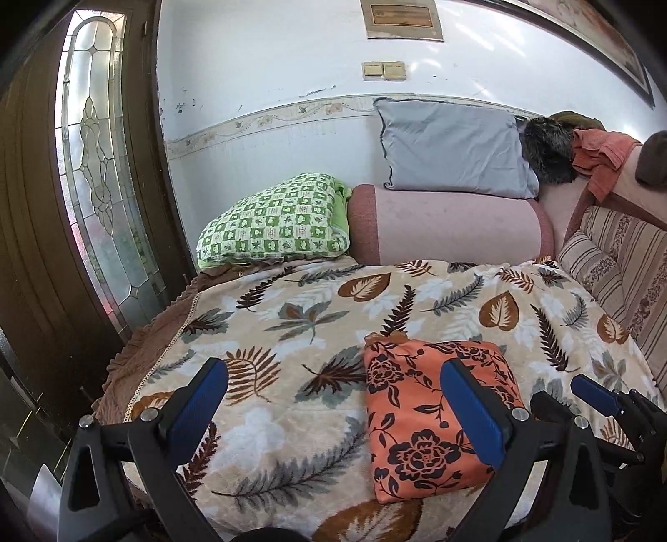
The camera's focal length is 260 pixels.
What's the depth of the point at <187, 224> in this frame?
1.178 metres
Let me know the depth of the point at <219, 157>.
1.008 metres
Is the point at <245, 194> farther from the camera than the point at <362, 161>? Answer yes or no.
yes
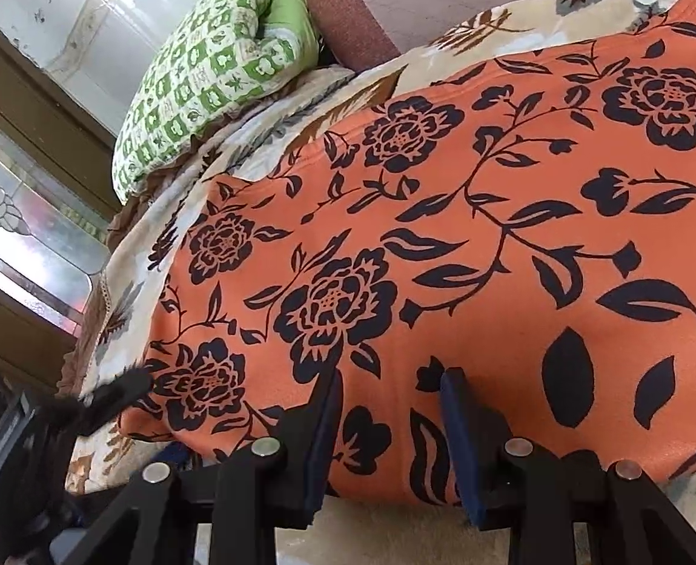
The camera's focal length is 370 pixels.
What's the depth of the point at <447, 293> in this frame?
0.150 metres
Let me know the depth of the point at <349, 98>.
0.390 metres
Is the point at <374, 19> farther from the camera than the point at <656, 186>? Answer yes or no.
yes
